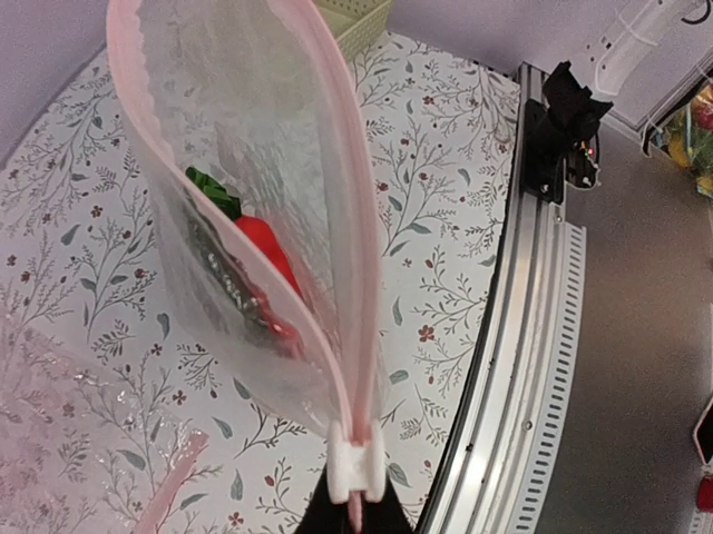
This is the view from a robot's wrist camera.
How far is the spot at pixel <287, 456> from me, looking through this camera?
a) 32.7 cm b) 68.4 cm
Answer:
a
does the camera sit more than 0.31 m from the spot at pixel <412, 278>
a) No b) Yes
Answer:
b
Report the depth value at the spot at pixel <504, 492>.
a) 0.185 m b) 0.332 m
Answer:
b
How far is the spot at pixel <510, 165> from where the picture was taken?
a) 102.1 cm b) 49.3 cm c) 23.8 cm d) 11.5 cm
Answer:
b
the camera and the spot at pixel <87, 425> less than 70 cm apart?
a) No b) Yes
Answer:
b
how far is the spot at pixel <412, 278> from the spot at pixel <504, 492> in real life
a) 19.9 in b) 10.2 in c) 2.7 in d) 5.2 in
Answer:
b
